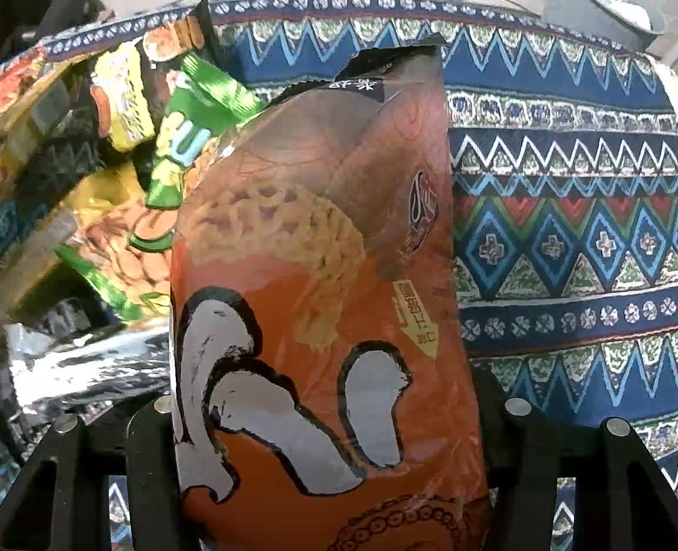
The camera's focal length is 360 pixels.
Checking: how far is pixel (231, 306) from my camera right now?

6.4 centimeters

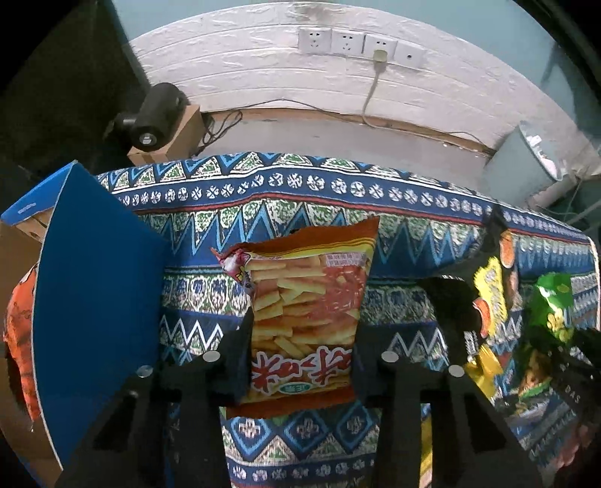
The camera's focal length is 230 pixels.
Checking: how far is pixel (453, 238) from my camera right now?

15.6 centimeters

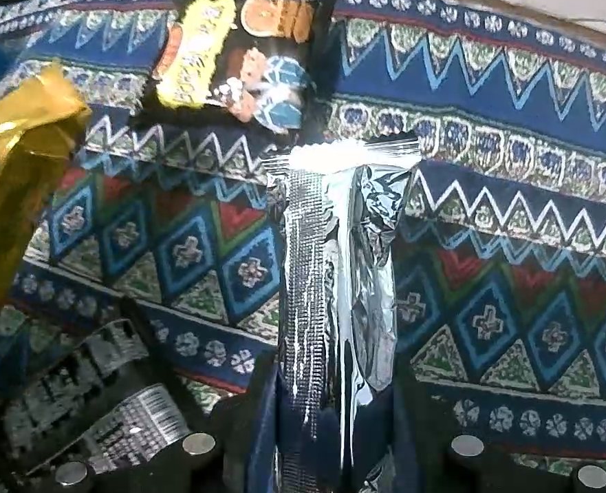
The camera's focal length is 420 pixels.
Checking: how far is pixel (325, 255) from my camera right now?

10.9 centimeters

